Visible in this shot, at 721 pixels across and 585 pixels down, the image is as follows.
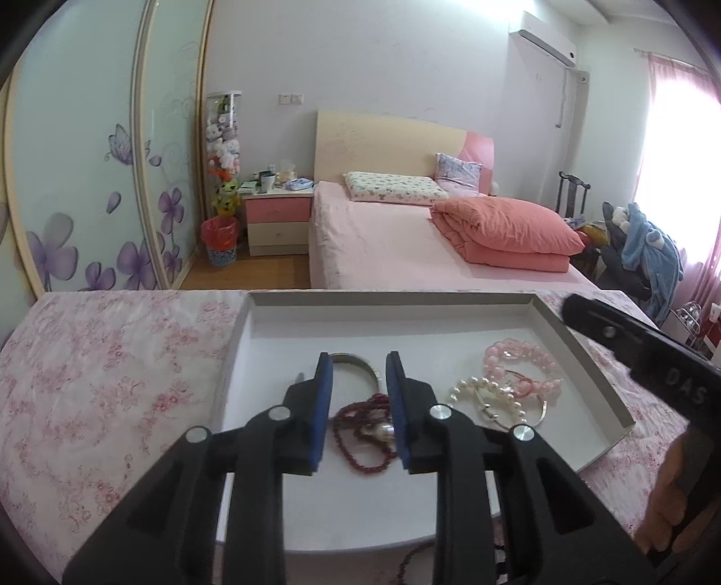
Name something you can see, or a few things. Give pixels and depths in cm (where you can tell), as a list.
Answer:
- white shallow tray (581, 360): 21.1 cm
- dark red bead necklace (361, 432)
- pink bead bracelet (523, 360)
- metal bangle (356, 360)
- white pearl bracelet (491, 396)
- nightstand (277, 216): 171.3 cm

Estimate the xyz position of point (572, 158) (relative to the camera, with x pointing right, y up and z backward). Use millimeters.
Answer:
(2290, 1449, -2037)

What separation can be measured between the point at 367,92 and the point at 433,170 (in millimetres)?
811

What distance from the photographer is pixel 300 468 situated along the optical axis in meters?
0.06

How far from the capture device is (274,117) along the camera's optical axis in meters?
1.63

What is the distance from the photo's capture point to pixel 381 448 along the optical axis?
0.16m

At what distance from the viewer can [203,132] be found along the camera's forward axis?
149.3 centimetres

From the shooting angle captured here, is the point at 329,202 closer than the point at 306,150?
Yes

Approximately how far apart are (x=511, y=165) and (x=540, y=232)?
1580mm

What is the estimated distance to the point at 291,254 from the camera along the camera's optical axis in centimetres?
188.0

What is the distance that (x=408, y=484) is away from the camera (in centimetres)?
14.3

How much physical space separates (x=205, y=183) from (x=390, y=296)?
201.9 centimetres

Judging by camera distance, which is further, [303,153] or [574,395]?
[303,153]

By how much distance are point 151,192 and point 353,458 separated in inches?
60.13

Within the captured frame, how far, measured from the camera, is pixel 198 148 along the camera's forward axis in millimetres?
1548

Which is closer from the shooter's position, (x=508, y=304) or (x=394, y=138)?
(x=508, y=304)

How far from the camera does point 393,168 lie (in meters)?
1.93

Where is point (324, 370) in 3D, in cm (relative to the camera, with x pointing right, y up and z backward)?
(-1.4, -3.0, -10.5)
